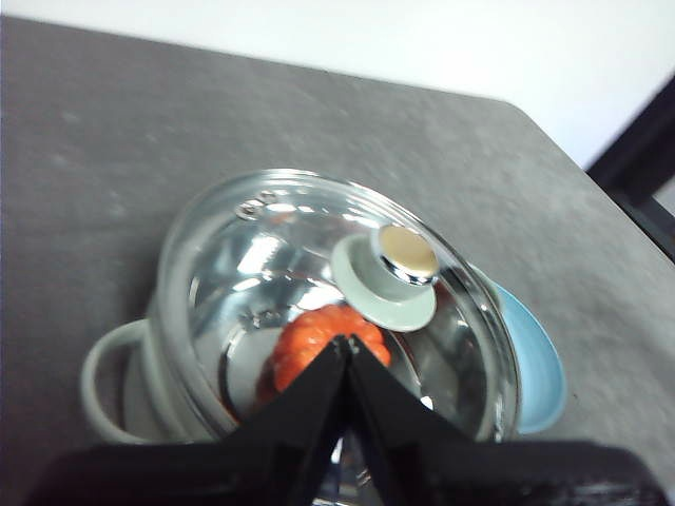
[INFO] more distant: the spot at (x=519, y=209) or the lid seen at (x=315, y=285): spot at (x=519, y=209)
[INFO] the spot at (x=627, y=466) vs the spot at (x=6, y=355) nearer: spot at (x=627, y=466)
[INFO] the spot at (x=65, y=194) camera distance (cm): 44.6
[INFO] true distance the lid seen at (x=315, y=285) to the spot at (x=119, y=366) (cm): 15.9
